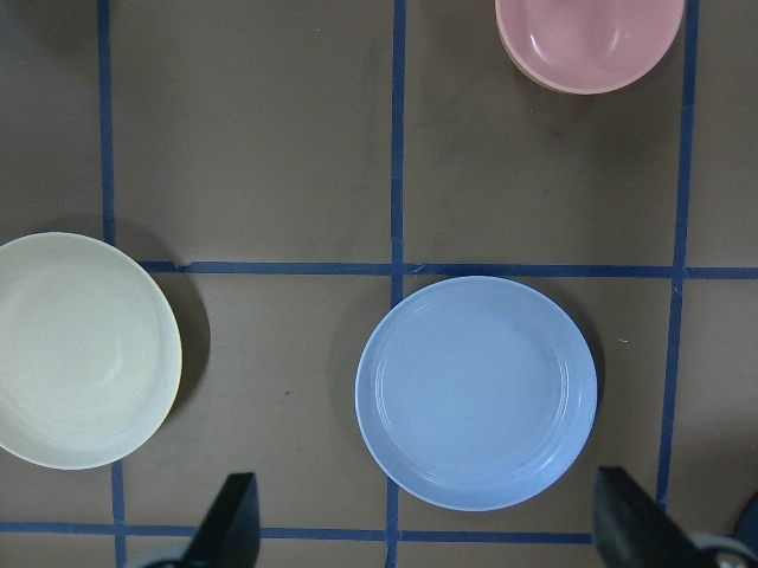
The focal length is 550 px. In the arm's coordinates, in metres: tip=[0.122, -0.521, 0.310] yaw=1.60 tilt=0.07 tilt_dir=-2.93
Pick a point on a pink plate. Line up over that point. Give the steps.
Pink plate: at (577, 46)
Where the gripper would land: (402, 338)
Offset right in the image ≈ 0.147 m
Offset up in the image ≈ 0.237 m
Image right, in the arm's axes = (cos(yaw), sin(yaw)) = (cos(1.60), sin(1.60)) = (-0.029, 1.000)
Image up, in the arm's axes = (-sin(yaw), cos(yaw)) = (-1.000, -0.029)
Move = offset right × image right + offset up × image up = 0.147 × (-0.029, 1.000) + 0.237 × (-1.000, -0.029) = (-0.241, 0.140) m
Goal = tip + move = (0.122, -0.521) + (-0.241, 0.140) = (-0.119, -0.381) m
Length of the move = √((-0.241)² + 0.140²) = 0.279 m
Lined up before the move (within 0.02 m)? 0.279 ≥ 0.02, so no
